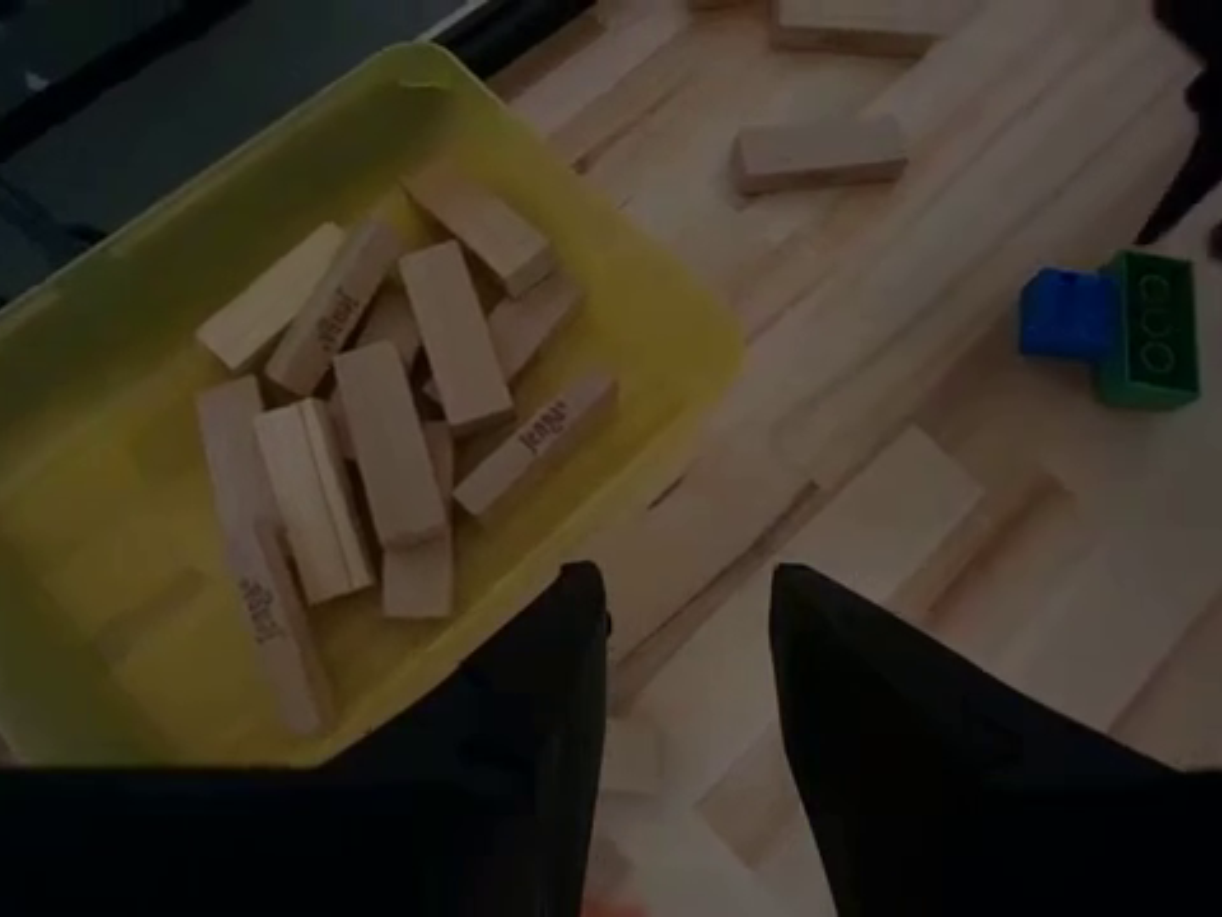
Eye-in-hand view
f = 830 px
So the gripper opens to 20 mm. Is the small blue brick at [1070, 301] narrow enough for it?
No.
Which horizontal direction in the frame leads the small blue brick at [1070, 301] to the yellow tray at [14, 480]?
Left.
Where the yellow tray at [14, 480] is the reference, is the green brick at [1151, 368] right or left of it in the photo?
Right.
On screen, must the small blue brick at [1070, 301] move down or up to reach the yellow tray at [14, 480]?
Down.
